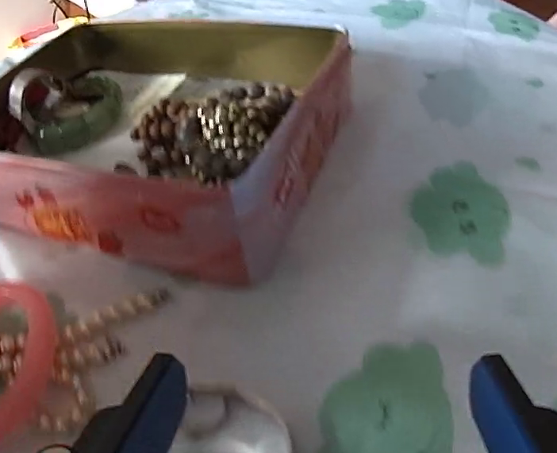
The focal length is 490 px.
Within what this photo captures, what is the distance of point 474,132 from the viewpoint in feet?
0.785

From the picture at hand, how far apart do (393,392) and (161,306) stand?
3.57 inches

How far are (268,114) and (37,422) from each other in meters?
0.160

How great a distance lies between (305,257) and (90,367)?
9.3cm

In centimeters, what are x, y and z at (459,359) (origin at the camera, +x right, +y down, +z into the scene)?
(6.0, 4.4, 14.9)

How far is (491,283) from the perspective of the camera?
0.169 meters

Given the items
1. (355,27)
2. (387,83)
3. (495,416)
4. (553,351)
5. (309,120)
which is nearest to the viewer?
(495,416)

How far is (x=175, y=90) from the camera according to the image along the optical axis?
0.975 feet

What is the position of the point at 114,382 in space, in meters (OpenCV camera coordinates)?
(-0.058, 0.054, 0.158)

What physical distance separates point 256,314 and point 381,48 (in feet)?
0.739

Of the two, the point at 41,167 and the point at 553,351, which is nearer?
the point at 553,351

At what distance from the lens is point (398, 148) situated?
0.236m

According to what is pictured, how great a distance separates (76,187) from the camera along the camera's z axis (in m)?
0.176

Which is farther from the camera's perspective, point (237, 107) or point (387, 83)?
point (387, 83)

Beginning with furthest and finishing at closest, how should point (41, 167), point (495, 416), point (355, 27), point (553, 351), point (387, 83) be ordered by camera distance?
point (355, 27), point (387, 83), point (41, 167), point (553, 351), point (495, 416)

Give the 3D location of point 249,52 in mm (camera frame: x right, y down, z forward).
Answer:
(-19, -104, 279)

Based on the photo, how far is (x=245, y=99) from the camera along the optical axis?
223 millimetres

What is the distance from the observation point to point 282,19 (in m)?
0.365

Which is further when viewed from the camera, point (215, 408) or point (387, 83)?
point (387, 83)

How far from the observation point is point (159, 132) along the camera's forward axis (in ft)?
0.762

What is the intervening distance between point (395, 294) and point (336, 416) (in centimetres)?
5.2

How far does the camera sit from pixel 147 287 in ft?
0.614

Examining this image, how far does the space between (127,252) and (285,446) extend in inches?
3.98
